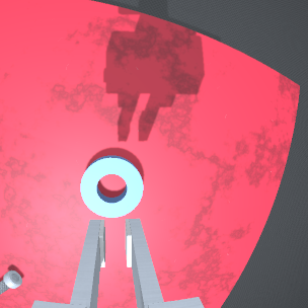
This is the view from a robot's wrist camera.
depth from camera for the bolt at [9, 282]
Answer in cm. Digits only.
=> 20.9
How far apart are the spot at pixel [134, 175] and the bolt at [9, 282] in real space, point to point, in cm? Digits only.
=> 22.1
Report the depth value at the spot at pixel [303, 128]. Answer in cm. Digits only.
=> 120.4
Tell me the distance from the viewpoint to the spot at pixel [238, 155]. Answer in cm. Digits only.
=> 27.0
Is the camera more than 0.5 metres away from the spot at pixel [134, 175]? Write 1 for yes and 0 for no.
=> 0
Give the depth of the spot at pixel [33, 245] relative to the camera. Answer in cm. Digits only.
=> 23.3
